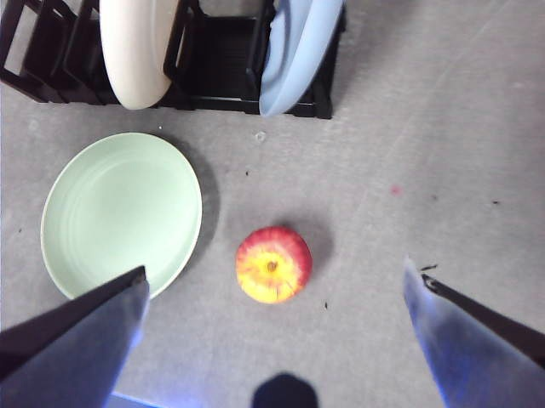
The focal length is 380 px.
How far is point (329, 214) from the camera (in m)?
0.394
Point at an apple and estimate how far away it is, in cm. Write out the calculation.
Pixel: (273, 257)
Opposite edges: (274, 226), (274, 303)
Size in the image = 303 - 226 = 77 px
Physical size ≈ 6.7 cm
Distance from the camera = focal length × physical size / size in the image = 380 × 6.7 / 77 = 33.1 cm
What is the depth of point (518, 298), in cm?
33.8
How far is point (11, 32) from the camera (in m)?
0.462
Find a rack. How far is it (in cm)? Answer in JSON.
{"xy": [216, 70], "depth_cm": 46.0}
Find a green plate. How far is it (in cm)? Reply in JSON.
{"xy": [123, 208], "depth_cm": 45.3}
